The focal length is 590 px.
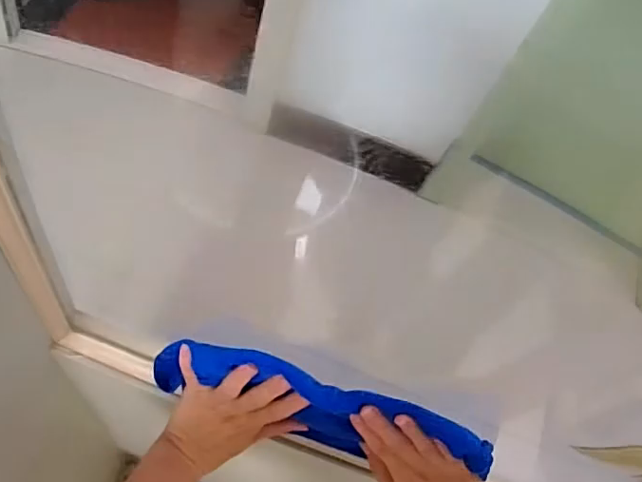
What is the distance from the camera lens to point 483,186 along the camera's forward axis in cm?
160.0

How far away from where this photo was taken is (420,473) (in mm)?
425

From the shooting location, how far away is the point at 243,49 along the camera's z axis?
1517mm

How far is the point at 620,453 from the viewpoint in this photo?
0.376 meters

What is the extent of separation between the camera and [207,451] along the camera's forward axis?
46.8cm

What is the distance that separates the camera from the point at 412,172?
1.580 m
